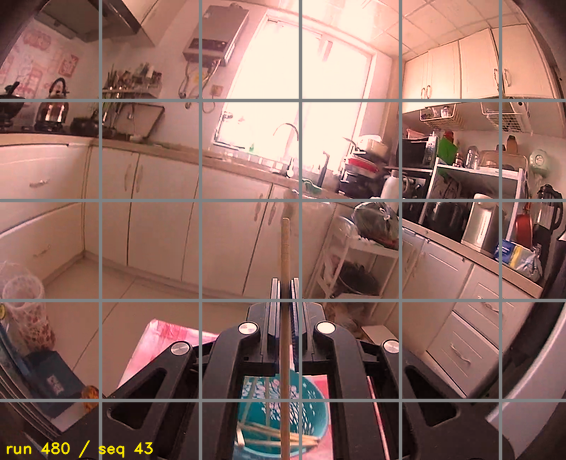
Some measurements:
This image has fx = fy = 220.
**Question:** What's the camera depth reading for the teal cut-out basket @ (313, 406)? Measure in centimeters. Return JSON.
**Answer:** {"answer_cm": 18.5}

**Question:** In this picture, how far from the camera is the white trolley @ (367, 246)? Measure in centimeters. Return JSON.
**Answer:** {"answer_cm": 96.0}

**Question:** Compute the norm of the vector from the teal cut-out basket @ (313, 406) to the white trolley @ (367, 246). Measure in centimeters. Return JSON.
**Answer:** {"answer_cm": 86.5}

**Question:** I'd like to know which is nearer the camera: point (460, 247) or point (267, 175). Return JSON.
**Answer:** {"answer": "point (460, 247)"}

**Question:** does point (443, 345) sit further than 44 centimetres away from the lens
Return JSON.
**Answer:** {"answer": true}

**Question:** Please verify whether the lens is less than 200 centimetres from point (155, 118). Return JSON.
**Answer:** {"answer": true}

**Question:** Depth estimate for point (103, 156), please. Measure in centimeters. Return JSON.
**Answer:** {"answer_cm": 86.0}

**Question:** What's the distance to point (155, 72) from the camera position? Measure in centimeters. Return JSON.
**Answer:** {"answer_cm": 112.0}

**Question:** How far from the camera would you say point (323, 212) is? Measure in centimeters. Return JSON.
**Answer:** {"answer_cm": 101.9}

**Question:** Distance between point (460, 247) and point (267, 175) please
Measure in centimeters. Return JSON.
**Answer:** {"answer_cm": 97.0}

